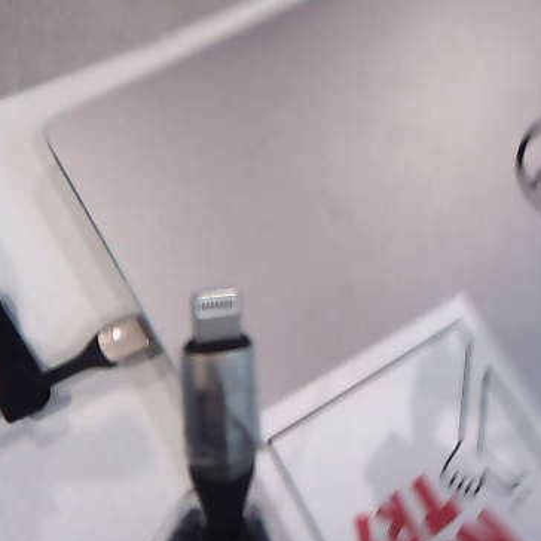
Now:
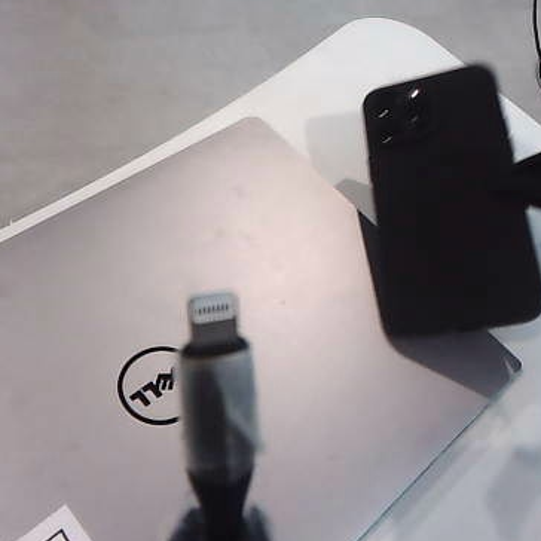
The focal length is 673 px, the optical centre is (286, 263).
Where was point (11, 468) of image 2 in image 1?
[398, 243]
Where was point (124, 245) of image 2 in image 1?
out of view
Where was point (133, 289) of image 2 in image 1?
[528, 46]
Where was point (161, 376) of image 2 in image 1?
out of view
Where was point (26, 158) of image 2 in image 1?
out of view
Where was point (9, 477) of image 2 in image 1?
[397, 253]
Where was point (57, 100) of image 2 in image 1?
out of view
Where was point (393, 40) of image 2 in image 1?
out of view
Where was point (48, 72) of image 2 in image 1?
out of view
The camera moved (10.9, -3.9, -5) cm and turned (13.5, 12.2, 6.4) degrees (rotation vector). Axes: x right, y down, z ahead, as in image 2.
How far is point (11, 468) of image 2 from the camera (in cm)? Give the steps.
In image 1: (398, 243)
Lens distortion: small
Corrected for the turn = (398, 243) rotated by (-13.5, -12.2, -6.4) degrees = (260, 399)
Disparity in x = 260 - 11 = 249 px
Pixels from centre = 260 - 286 = -26 px
Depth = (focal length * move right - pixels from centre * move ahead) / disparity = (673 * 10.9 - (-26) * (-5)) / 249 = (7335.7 - 130) / 249 = 7205.7 / 249 = 28.9 cm
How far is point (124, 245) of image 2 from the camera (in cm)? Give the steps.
In image 1: out of view, so can't triangulate
Depth by eye: about 36.4 cm
